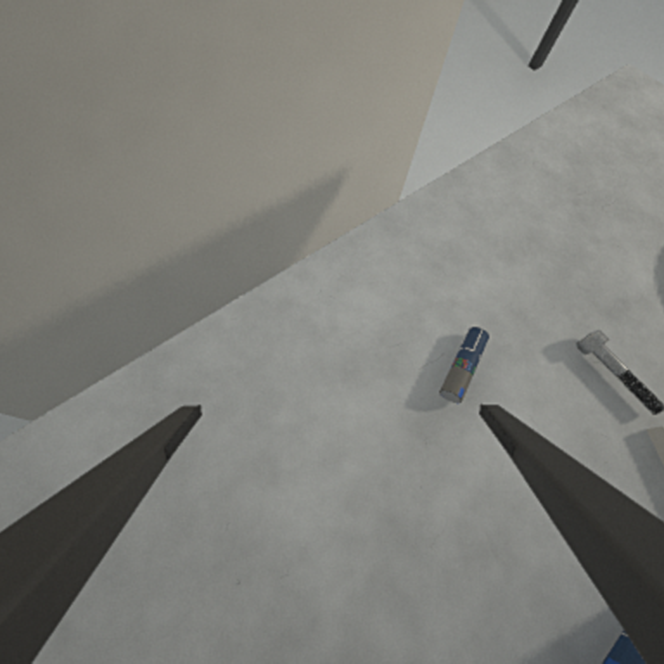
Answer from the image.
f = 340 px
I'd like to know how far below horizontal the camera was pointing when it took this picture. 65 deg.
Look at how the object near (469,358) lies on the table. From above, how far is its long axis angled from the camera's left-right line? 59 deg.
